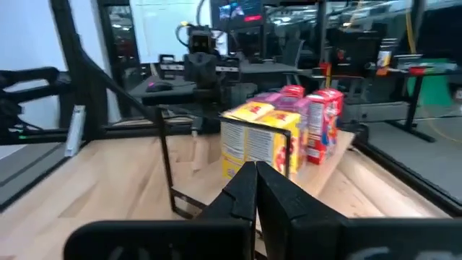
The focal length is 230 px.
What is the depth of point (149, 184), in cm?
46.4
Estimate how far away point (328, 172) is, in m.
0.41
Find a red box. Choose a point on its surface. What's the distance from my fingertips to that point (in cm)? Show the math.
Where the fingertips would meet: pixel (258, 170), depth ≈ 10.9 cm
Red box: pixel (326, 100), depth ≈ 38.8 cm
Ahead = object depth - fingertip depth = 38.8 - 10.9 = 27.9 cm
Right of the fingertips ≈ 13.9 cm
Down from the fingertips ≈ -7.0 cm
Total distance = sqrt(ahead^2 + right^2 + down^2) = sqrt(27.9^2 + 13.9^2 + (-7.0)^2) = 31.9 cm
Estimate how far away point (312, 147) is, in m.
0.42
